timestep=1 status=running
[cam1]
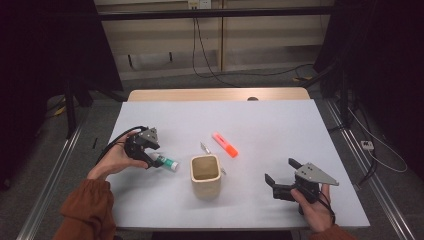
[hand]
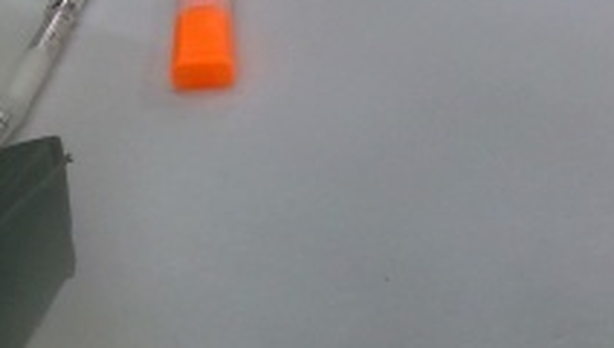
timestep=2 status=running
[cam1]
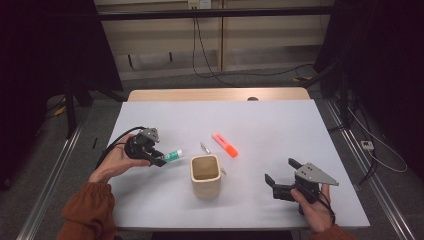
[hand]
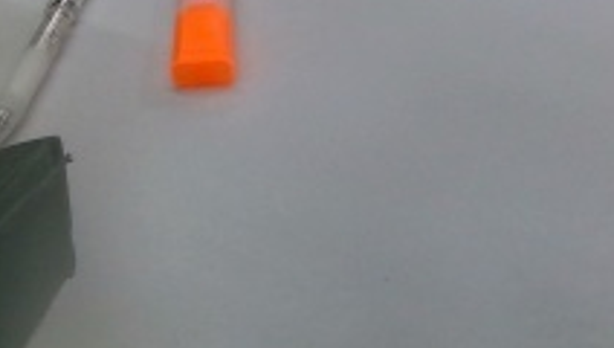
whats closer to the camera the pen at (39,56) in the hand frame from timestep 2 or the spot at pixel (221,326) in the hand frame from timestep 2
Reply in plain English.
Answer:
Between the pen at (39,56) in the hand frame from timestep 2 and the spot at pixel (221,326) in the hand frame from timestep 2, the one that comes first in depth is the spot at pixel (221,326) in the hand frame from timestep 2.
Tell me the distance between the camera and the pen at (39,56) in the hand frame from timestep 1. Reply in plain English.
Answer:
The distance between the lens and the pen at (39,56) in the hand frame from timestep 1 is 243 millimeters.
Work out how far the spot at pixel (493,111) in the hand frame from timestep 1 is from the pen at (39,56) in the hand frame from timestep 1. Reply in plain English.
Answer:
Measured in 3D, the distance from the spot at pixel (493,111) in the hand frame from timestep 1 to the pen at (39,56) in the hand frame from timestep 1 is 176 millimeters.
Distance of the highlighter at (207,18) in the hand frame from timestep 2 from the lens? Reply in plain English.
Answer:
The highlighter at (207,18) in the hand frame from timestep 2 is at a depth of 252 millimeters.
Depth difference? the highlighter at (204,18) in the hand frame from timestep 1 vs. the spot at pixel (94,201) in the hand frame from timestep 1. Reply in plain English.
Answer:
The highlighter at (204,18) in the hand frame from timestep 1 is farther from the camera than the spot at pixel (94,201) in the hand frame from timestep 1 by 56 millimeters.
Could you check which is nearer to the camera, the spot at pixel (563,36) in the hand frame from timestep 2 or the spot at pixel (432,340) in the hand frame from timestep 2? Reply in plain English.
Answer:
Between the spot at pixel (563,36) in the hand frame from timestep 2 and the spot at pixel (432,340) in the hand frame from timestep 2, the one closer to the camera is the spot at pixel (432,340) in the hand frame from timestep 2.
